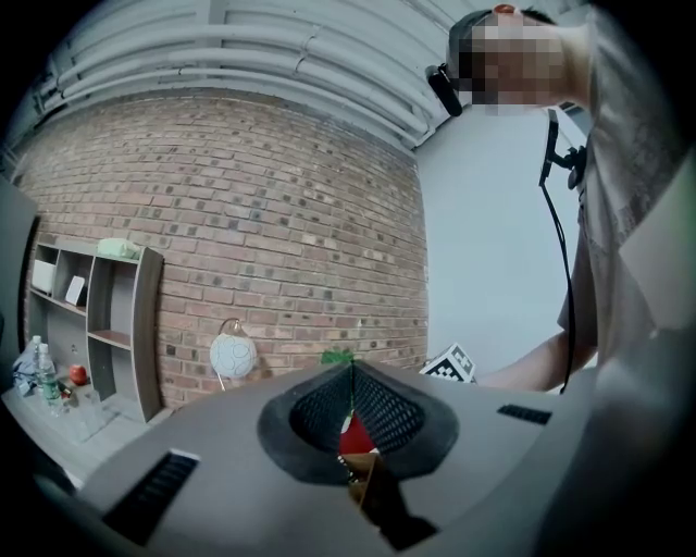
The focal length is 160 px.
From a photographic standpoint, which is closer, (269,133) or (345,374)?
(345,374)

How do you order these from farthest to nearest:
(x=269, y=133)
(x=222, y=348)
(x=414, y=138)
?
(x=414, y=138) > (x=269, y=133) > (x=222, y=348)

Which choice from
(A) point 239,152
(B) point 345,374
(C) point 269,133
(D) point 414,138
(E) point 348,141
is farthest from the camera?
(D) point 414,138

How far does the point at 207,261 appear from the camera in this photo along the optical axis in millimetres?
524

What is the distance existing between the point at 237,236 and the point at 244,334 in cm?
40.4

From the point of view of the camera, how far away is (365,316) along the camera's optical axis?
0.80 meters

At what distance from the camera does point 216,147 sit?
558 mm

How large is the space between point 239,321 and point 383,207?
0.98 m

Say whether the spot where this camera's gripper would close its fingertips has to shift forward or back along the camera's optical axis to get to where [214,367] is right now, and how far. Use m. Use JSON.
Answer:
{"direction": "forward", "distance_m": 0.232}

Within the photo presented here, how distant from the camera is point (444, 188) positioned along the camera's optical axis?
102.6cm

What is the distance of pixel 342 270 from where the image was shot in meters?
0.78

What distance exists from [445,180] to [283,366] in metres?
1.54

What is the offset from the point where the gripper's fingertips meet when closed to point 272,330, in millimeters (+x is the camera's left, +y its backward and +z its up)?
(308, -495, -154)

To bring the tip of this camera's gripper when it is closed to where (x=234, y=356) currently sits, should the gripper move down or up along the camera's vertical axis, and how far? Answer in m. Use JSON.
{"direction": "down", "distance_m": 0.150}

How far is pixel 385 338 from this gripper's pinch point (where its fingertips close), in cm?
80.4

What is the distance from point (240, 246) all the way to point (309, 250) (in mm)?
291

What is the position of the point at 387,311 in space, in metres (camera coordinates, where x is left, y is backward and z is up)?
(-0.219, -0.870, -0.183)

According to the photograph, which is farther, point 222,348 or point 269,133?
point 269,133

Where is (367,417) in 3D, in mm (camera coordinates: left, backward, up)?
(-12, -82, -85)

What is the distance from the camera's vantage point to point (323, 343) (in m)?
0.69

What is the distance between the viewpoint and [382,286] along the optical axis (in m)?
0.88

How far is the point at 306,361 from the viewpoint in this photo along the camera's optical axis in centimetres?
64.3

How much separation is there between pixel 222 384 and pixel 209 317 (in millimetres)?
270

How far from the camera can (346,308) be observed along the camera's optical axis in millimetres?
764

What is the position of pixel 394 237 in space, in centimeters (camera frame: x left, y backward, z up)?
(-28.6, -97.0, 24.9)

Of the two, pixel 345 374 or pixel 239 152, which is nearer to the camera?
pixel 345 374

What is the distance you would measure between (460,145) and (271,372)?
6.060 ft
